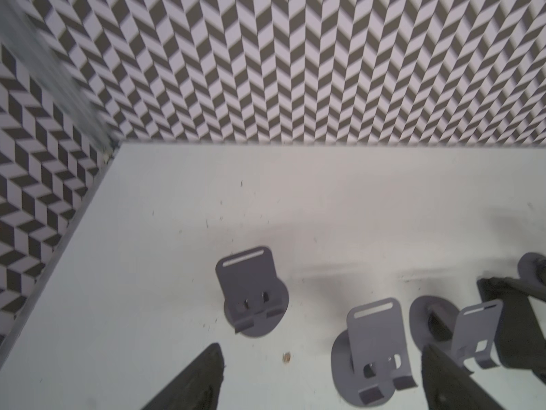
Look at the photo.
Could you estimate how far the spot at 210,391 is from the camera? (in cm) 8.3 cm.
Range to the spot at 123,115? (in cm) 53.4 cm.
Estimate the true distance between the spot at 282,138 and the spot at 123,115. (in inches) 12.5 in.
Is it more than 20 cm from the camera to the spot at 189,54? Yes.
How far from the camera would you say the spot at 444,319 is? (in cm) 25.3 cm.
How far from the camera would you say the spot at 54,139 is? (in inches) 18.7 in.
